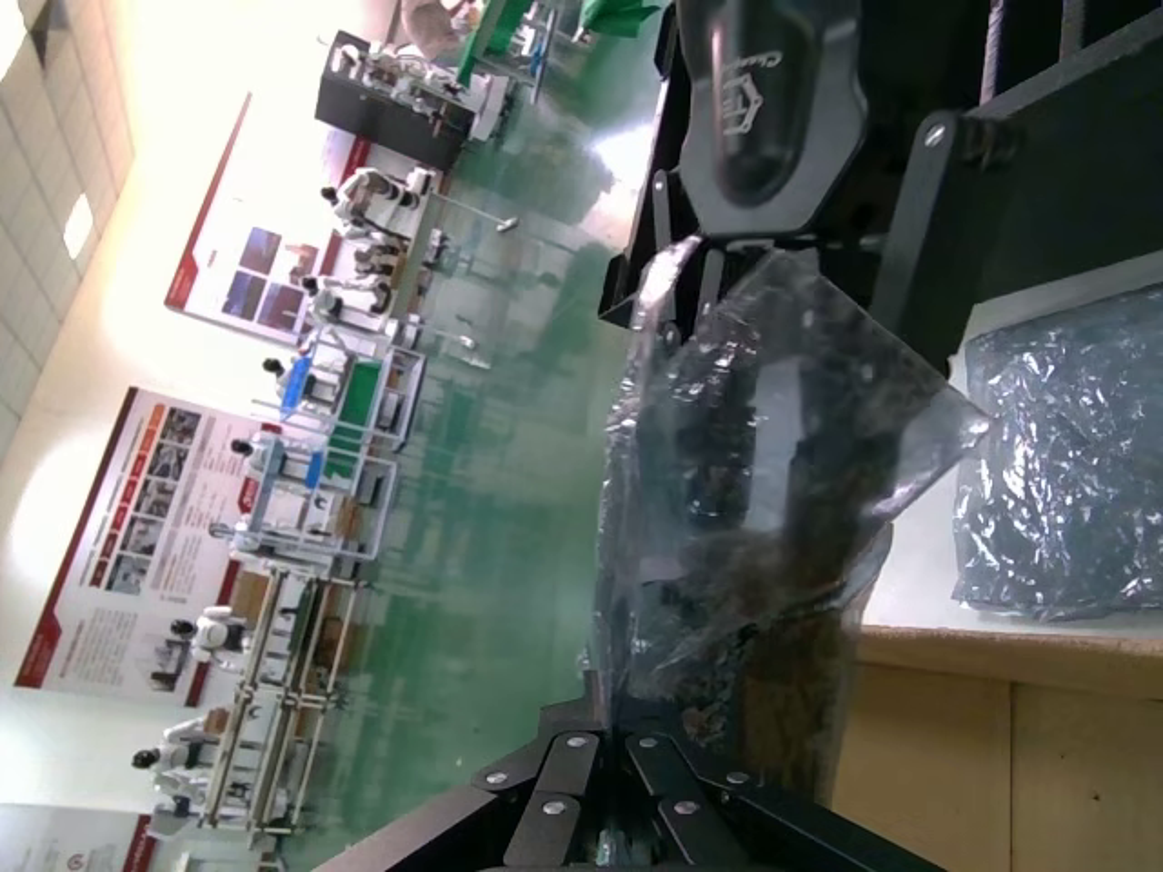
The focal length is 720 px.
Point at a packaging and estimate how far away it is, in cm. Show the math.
Location: (1060, 495)
Opposite edges: (1058, 313), (1058, 620)
Size in the image = 620 - 313 = 307 px
Actual size ≈ 17.5 cm
Depth = focal length · actual size / size in the image = 720 · 17.5 / 307 = 41.0 cm
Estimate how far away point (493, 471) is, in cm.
400.0
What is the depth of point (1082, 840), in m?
0.334
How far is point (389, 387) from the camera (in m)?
6.346
